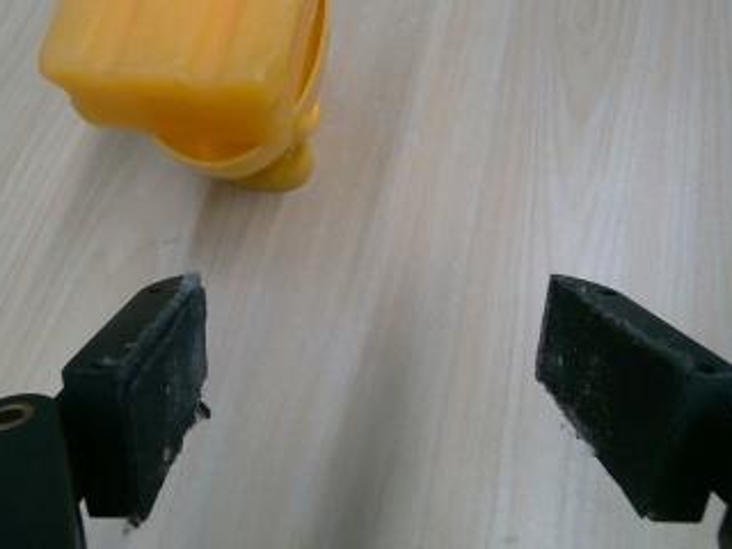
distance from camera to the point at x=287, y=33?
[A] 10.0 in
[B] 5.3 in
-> B
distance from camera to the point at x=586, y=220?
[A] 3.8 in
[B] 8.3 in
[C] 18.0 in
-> B
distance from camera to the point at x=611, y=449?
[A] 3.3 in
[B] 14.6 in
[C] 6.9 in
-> A
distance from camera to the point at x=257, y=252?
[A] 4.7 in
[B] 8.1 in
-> B
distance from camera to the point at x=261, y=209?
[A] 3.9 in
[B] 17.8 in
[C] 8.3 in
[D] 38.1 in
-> C
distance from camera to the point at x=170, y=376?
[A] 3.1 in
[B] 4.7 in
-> A
